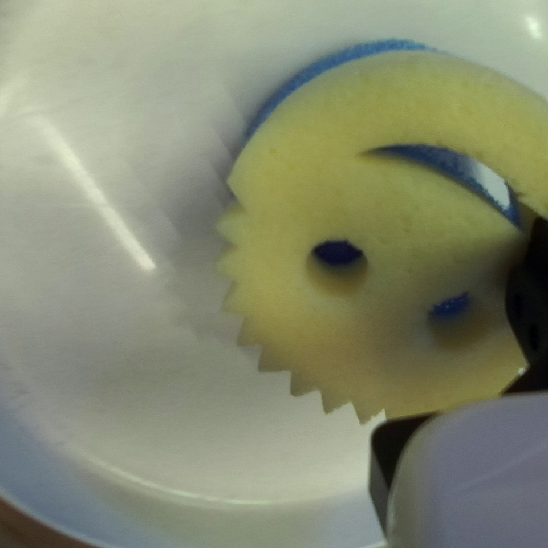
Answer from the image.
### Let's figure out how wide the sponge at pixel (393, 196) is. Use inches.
2.9 in.

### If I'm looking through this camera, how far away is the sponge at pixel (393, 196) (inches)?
5.6 in.

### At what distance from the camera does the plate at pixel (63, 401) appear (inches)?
7.7 in.

